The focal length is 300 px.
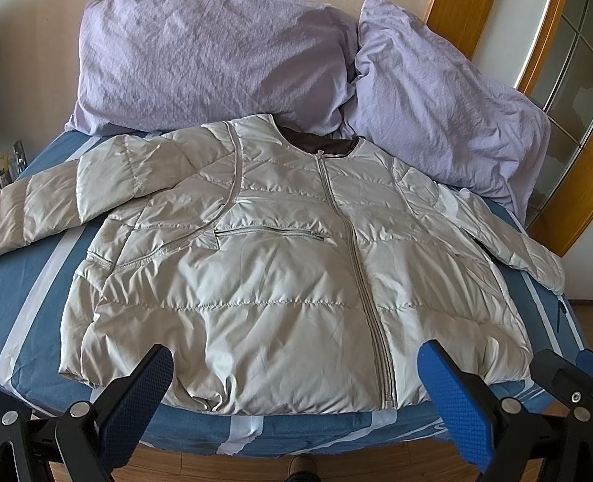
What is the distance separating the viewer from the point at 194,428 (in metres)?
0.203

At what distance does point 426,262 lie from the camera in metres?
0.337

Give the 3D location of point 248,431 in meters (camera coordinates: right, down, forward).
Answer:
(-0.040, 0.159, 0.209)

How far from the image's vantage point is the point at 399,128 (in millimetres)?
570

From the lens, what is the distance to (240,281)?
0.874 feet

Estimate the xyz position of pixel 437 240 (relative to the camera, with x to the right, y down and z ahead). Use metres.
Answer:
(0.206, -0.003, 0.399)

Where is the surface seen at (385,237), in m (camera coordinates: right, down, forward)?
(0.113, -0.005, 0.363)

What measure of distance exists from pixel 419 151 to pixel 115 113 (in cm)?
64.9

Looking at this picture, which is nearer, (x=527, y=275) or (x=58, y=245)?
(x=58, y=245)

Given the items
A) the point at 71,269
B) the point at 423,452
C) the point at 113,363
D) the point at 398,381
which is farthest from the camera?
the point at 423,452

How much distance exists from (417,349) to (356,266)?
0.118 meters

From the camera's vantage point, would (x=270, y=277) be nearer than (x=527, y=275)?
Yes

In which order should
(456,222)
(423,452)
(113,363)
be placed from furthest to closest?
(423,452) > (456,222) > (113,363)

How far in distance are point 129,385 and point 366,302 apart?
9.66 inches

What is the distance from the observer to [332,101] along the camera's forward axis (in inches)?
22.42

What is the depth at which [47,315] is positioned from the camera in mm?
226

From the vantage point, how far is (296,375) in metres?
0.206

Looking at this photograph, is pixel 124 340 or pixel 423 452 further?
pixel 423 452

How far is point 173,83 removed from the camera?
18.42 inches

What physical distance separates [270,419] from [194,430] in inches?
2.68

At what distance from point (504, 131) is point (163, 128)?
779 millimetres

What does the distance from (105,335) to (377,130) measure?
0.599 metres

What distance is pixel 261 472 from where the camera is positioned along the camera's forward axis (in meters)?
0.769
